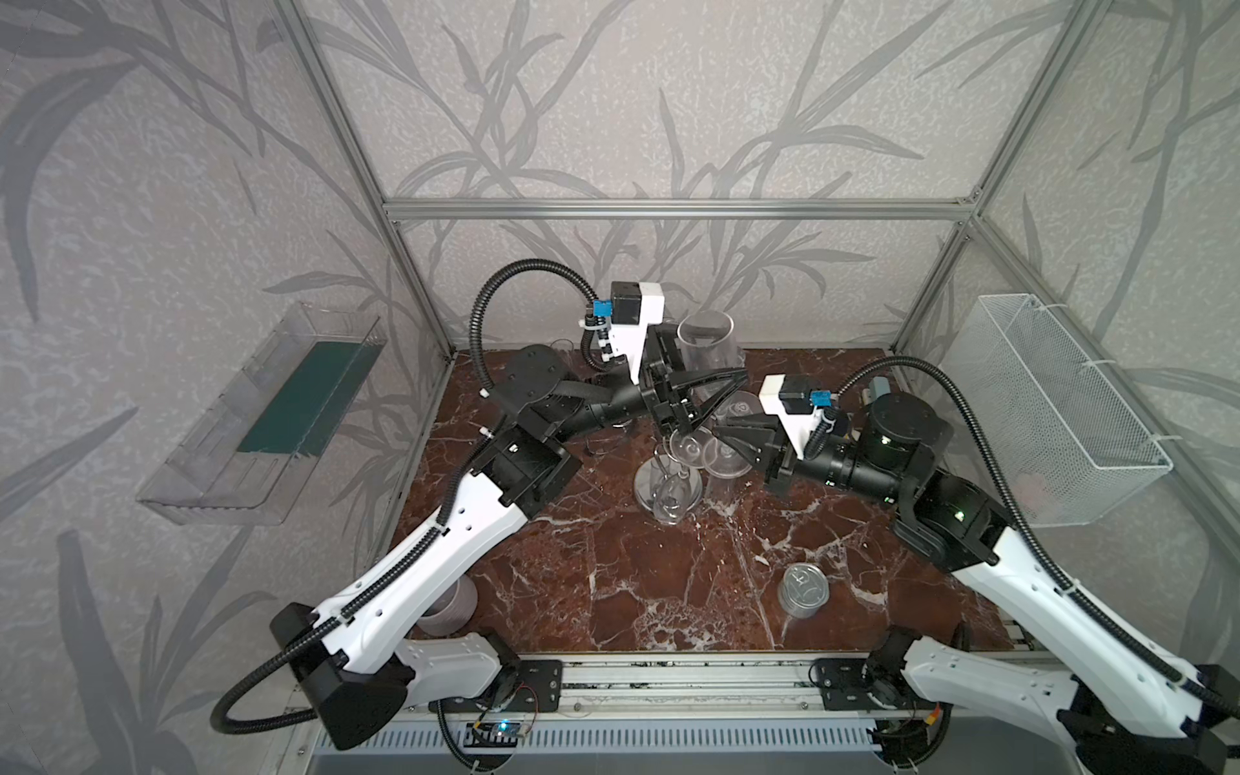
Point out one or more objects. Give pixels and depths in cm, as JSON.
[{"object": "aluminium frame crossbar", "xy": [393, 209], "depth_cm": 95.9}, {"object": "green mat in tray", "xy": [309, 407], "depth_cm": 64.2}, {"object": "aluminium base rail", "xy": [671, 706], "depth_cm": 74.2}, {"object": "white wire mesh basket", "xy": [1078, 448], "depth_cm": 61.6}]
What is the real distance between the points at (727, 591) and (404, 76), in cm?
104.6
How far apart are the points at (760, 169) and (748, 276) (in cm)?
25.2
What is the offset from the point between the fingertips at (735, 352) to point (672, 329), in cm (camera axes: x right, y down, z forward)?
-6.3, -2.5, 1.8
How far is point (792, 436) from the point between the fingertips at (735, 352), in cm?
10.5
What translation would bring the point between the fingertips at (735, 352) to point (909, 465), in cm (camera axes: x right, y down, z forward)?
15.6, 10.8, -3.9
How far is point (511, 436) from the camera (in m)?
0.48
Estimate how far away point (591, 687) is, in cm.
76.5
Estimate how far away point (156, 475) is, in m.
0.54
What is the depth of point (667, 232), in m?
1.03
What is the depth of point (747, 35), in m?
0.76
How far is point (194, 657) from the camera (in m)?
0.59
